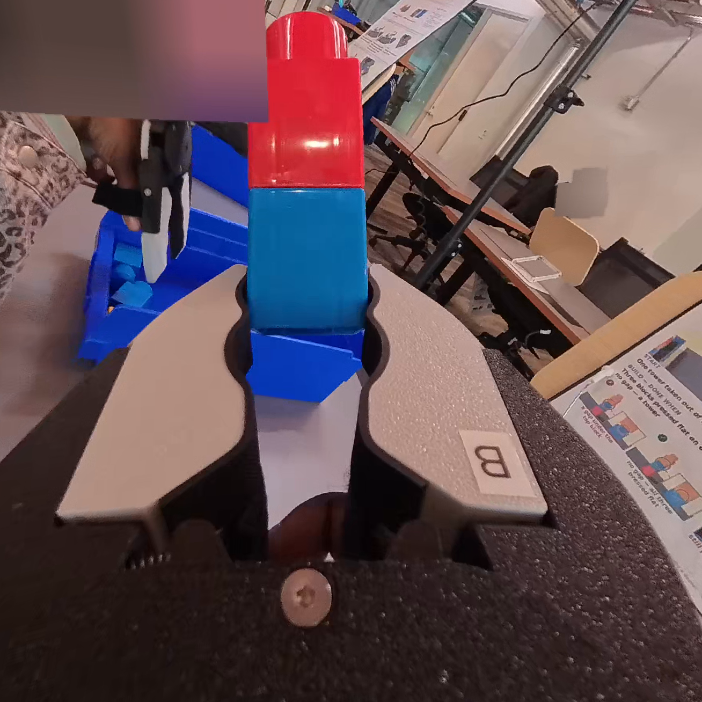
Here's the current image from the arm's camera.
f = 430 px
what depth is pixel [436, 328] at
Measure in cm. Number only. 10.2
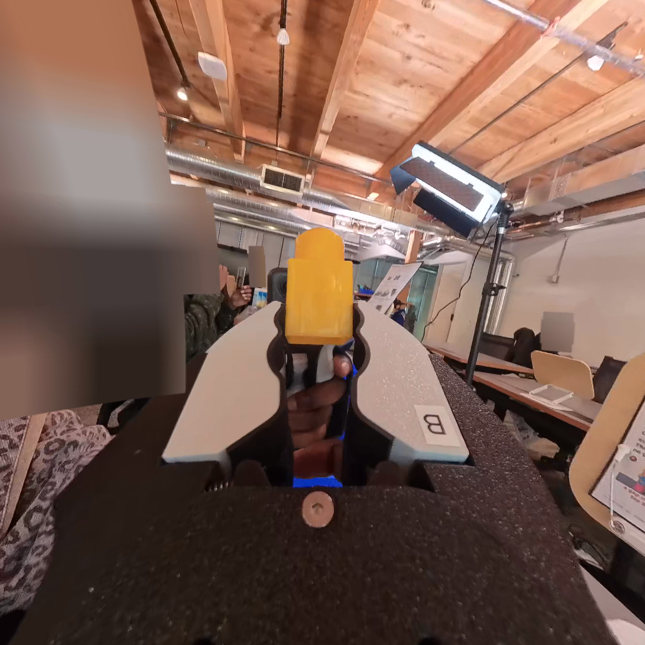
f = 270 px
what depth is pixel [620, 219] at
Measure in cm. Number only. 373.9
